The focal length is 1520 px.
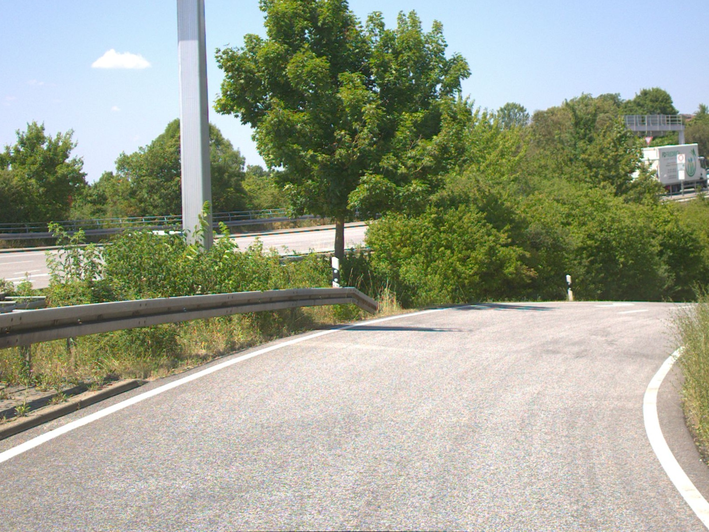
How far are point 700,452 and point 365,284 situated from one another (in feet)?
73.9

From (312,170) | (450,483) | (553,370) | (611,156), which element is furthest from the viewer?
(611,156)

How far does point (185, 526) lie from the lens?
26.6ft

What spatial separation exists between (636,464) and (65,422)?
4558 millimetres

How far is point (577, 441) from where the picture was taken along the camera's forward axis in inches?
465

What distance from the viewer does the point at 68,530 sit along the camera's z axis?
7874mm

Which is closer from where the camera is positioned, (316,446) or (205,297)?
(316,446)

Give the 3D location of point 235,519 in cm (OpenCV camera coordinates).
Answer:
(-64, 136, 819)

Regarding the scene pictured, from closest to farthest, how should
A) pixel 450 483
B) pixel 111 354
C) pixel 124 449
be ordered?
pixel 450 483, pixel 124 449, pixel 111 354

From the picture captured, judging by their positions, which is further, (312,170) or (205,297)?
(312,170)

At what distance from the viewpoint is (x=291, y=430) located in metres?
12.1

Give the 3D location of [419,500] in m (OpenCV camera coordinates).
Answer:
(0.38, 1.37, 8.95)

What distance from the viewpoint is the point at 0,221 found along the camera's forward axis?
77.2m

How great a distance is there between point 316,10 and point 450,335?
11.8 m

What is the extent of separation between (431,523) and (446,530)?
0.37 feet

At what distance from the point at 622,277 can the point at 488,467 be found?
44.2 meters

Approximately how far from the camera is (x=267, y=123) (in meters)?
35.4

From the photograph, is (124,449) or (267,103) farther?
(267,103)

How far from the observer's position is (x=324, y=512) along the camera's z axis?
8512mm

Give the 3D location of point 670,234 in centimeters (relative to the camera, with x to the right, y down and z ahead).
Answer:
(1314, -132, 6320)

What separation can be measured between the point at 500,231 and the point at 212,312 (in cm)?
2534

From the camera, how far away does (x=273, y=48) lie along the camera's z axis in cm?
3483

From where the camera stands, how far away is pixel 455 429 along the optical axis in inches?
488
